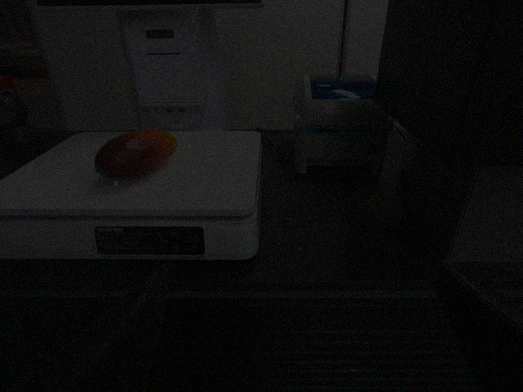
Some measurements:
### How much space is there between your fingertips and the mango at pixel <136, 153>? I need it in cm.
roughly 37.5 centimeters

